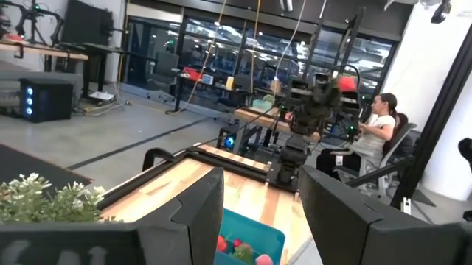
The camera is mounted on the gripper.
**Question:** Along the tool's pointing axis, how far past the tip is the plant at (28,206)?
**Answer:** 6.3 centimeters

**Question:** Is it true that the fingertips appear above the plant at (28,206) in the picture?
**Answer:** Yes

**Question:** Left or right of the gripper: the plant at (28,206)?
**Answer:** Left

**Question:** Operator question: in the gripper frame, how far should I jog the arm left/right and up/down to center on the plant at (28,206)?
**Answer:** 18.1 centimeters to the left, then 6.5 centimeters down

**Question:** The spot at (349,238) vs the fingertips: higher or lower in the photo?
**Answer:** Lower

